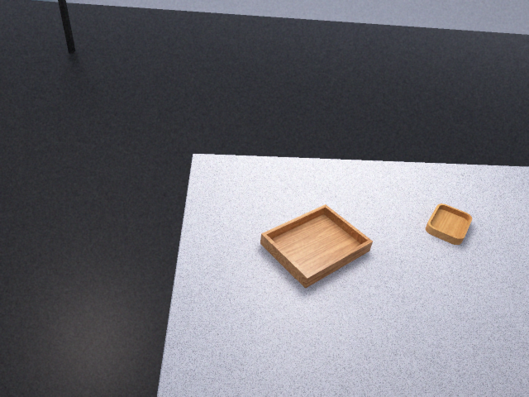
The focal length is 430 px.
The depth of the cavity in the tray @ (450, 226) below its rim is 1.3 cm.
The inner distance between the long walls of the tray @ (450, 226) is 7.1 cm.
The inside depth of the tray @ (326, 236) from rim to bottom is 2.1 cm.
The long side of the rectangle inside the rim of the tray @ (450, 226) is 9.9 cm.
